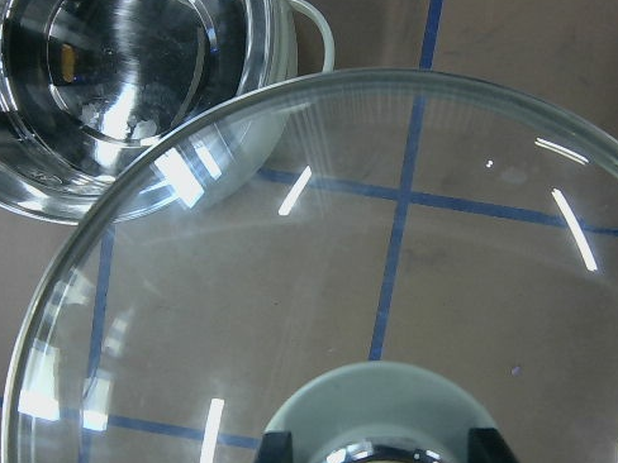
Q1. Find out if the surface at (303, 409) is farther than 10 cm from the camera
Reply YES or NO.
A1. YES

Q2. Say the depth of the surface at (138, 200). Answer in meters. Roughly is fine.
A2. 0.21 m

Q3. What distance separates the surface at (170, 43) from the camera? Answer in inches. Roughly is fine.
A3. 17 in

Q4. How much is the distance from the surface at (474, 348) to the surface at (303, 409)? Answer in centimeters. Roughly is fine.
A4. 38 cm

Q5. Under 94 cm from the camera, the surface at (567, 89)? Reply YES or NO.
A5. YES

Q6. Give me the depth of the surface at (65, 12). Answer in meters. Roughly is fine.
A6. 0.45 m

